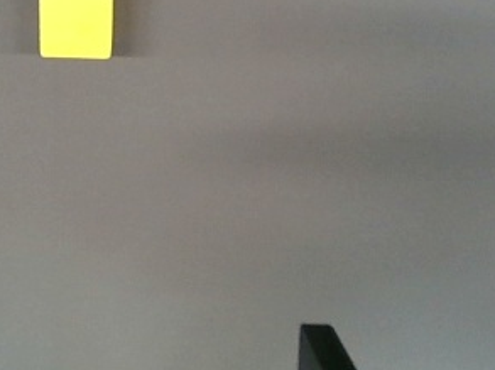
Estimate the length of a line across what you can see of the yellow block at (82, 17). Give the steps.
Physical size ~ 5.0 cm
Edge pixels: (39, 17), (112, 17)
Size in the image = 112 - 39 = 73 px
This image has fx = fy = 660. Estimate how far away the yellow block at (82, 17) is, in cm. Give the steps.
Distance from the camera = focal length * physical size / size in the image = 660 * 5.0 / 73 = 45.2 cm
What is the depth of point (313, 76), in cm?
51.6
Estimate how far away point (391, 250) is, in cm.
57.0
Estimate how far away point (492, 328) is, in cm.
60.0
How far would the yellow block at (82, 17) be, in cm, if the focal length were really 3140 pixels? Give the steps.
Distance from the camera = focal length * physical size / size in the image = 3140 * 5.0 / 73 = 215.1 cm
